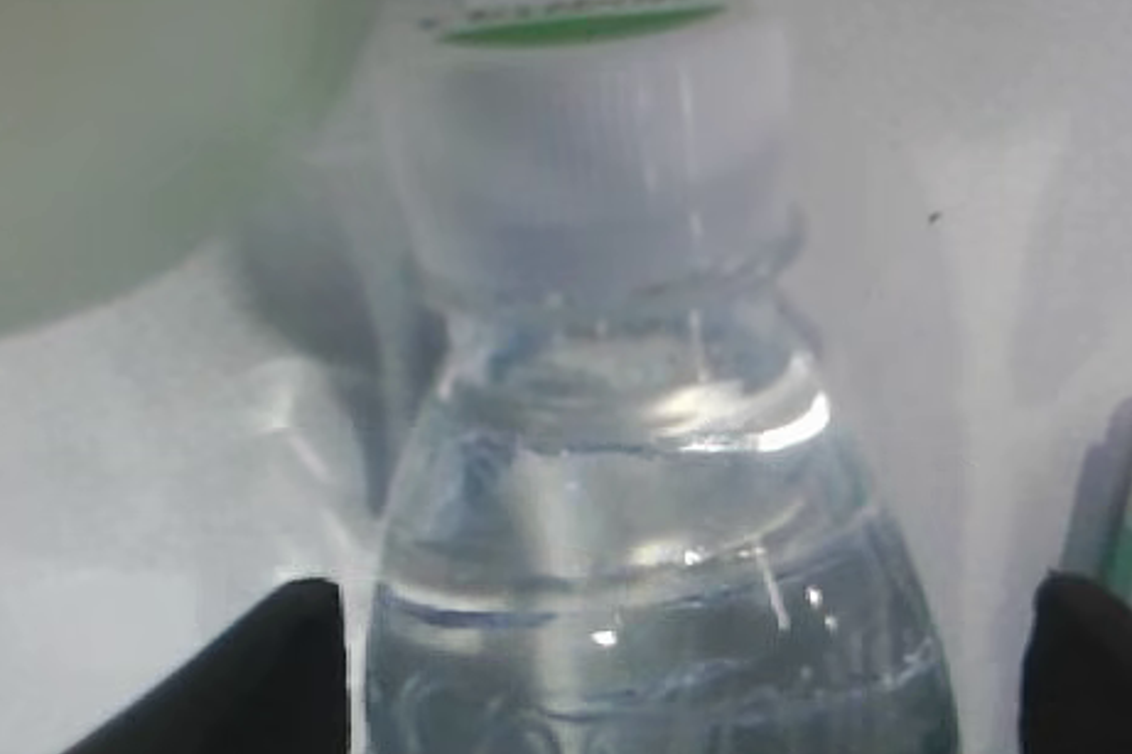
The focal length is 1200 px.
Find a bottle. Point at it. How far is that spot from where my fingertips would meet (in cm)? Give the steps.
Where the fingertips would meet: at (689, 667), depth ≈ 12.0 cm
Bottle: at (651, 455), depth ≈ 12.5 cm
Ahead = object depth − fingertip depth = 12.5 − 12.0 = 0.5 cm
Right of the fingertips ≈ -0.4 cm
Down from the fingertips ≈ -2.1 cm
Straight-line distance = √(ahead² + right² + down²) = √(0.5² + (-0.4)² + (-2.1)²) = 2.2 cm
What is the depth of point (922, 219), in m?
0.135
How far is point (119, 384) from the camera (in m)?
0.127
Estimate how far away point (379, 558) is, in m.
0.142
